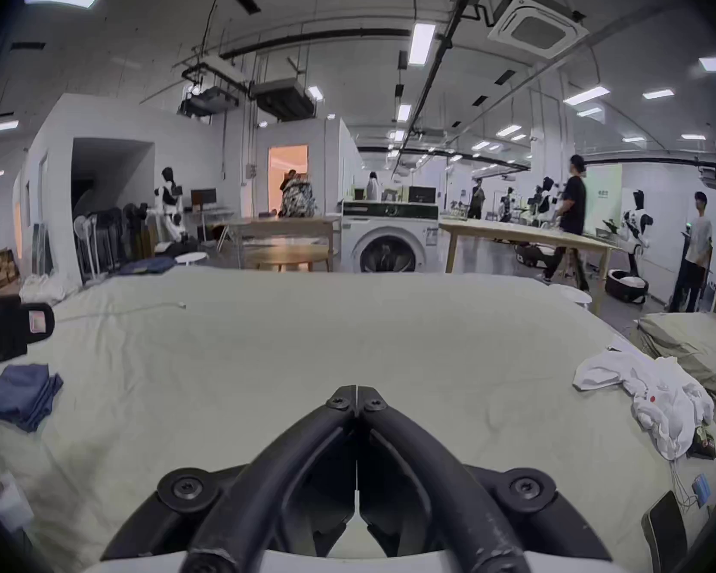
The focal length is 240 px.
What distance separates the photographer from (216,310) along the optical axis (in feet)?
1.991

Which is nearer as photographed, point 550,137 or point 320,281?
point 320,281

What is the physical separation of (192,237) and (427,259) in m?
3.794

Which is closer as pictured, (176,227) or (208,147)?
(176,227)

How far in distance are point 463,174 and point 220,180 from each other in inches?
290.90

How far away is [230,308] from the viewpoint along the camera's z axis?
621 mm

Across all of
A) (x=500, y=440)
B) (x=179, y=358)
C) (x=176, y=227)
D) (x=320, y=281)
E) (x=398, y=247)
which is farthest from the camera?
(x=176, y=227)

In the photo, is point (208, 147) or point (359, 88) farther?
point (359, 88)

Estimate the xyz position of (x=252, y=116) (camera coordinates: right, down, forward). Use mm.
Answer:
(-2833, -4545, 5118)

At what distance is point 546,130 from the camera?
4.179m

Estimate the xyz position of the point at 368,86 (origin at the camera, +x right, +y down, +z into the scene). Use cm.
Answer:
(39.7, -693.6, 664.9)

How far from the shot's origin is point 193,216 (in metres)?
4.708

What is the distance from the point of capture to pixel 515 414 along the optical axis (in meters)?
0.295

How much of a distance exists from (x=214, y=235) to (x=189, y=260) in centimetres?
398.8

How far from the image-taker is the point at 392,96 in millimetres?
6839

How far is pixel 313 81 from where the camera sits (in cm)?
606.5

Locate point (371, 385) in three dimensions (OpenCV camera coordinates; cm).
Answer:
(2.3, 16.3, 38.4)

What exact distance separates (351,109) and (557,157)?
22.518 ft

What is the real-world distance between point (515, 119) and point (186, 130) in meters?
9.293

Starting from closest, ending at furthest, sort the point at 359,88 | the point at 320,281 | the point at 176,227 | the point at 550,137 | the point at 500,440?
the point at 500,440
the point at 320,281
the point at 176,227
the point at 550,137
the point at 359,88

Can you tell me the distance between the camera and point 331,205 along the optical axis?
6.214m

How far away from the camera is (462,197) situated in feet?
24.104

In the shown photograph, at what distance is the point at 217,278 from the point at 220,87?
608.0 cm
